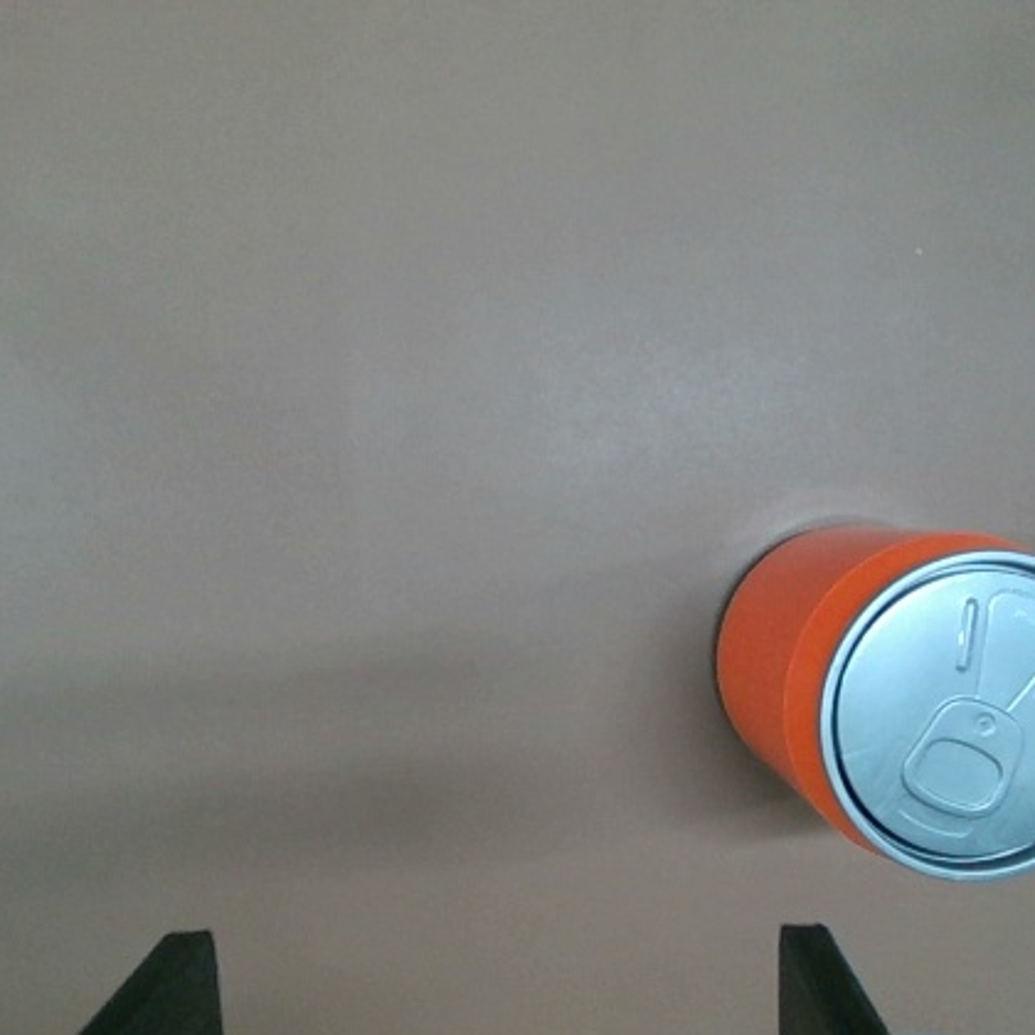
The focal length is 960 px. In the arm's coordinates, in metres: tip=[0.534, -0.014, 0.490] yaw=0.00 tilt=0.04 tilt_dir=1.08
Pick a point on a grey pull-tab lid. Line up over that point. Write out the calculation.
Grey pull-tab lid: pixel (982, 715)
Going straight down, the gripper lands at: (525, 628)
Offset right in the image ≈ 0.224 m
Offset up in the image ≈ -0.024 m
Image right, in the arm's axes = (cos(yaw), sin(yaw)) = (cos(0.00), sin(0.00)) = (1.000, 0.000)
Image up, in the arm's axes = (-sin(yaw), cos(yaw)) = (0.000, 1.000)
Move = offset right · image right + offset up · image up = 0.224 · (1.000, 0.000) + (-0.024) · (0.000, 1.000) = (0.224, -0.024) m
New position = tip + move = (0.534, -0.014) + (0.224, -0.024) = (0.758, -0.038) m
Distance to move = √(0.224² + (-0.024)²) = 0.225 m
Lined up already (within 0.02 m)? 0.225 ≥ 0.02, so no
